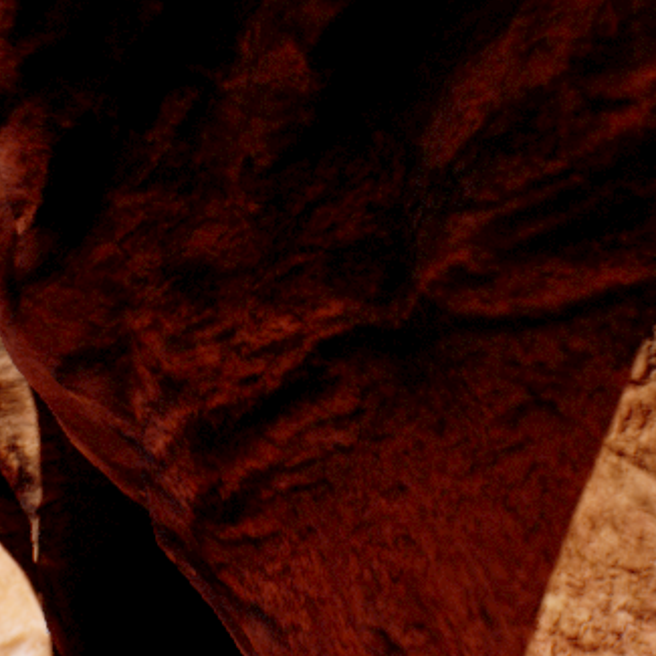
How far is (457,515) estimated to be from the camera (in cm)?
302

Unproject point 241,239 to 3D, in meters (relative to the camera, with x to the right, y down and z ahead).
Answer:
(-0.58, -0.60, 4.18)

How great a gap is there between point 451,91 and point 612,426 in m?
1.51

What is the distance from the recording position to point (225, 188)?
14.0 feet

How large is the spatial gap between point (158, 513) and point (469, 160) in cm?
404

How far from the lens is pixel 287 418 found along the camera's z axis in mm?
3891

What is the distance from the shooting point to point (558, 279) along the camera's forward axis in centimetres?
256

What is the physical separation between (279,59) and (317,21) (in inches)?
14.8

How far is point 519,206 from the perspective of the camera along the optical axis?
8.31 feet

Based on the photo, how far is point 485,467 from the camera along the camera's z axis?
2916 millimetres

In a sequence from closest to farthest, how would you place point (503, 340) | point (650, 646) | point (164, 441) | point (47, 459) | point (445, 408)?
point (650, 646)
point (503, 340)
point (445, 408)
point (164, 441)
point (47, 459)

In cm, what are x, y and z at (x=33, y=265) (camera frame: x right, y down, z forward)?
(-264, -57, 549)

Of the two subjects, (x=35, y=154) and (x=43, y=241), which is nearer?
(x=35, y=154)

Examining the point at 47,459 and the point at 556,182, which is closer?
the point at 556,182

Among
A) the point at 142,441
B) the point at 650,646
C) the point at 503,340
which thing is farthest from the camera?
the point at 142,441

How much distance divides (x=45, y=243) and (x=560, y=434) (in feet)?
14.8

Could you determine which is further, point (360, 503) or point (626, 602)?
point (360, 503)

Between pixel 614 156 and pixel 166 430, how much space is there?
346cm

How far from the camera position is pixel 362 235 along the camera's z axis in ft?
11.3

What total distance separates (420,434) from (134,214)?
110 inches

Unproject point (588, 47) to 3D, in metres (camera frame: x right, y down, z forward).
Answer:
(0.89, -0.98, 2.23)

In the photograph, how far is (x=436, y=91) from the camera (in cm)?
302

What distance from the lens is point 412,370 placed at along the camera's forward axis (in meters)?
3.38
